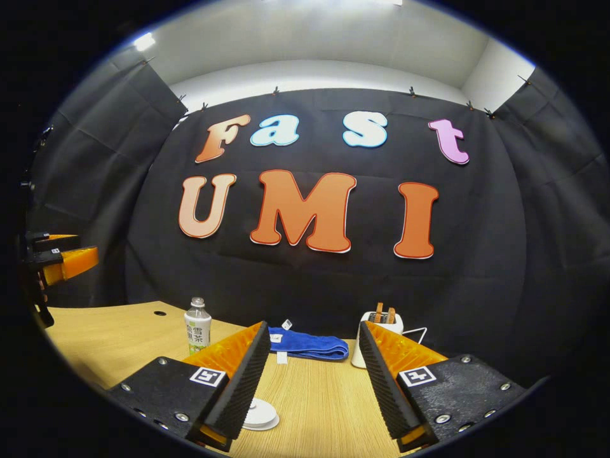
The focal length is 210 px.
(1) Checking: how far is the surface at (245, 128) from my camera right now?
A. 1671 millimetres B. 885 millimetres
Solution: B
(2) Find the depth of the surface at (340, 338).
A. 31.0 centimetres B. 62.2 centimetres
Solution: B
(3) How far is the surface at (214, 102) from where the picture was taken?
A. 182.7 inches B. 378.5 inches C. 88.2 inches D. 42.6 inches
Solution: D
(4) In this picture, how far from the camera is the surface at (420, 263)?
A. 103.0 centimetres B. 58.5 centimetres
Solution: B
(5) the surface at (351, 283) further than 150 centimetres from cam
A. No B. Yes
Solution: A
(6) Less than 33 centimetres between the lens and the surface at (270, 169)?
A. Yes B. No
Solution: B
